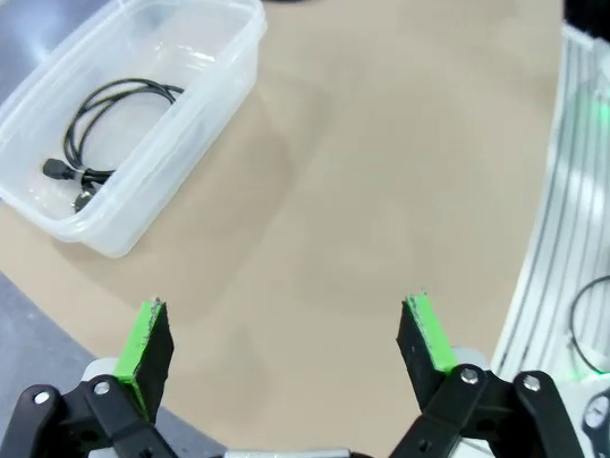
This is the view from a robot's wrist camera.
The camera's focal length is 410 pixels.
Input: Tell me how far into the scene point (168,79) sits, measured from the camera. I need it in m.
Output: about 0.500 metres
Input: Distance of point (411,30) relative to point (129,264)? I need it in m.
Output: about 0.510 metres
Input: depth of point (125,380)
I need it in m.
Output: about 0.098 metres
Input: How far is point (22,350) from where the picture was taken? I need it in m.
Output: about 1.205 metres
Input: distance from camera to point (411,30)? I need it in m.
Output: about 0.563 metres
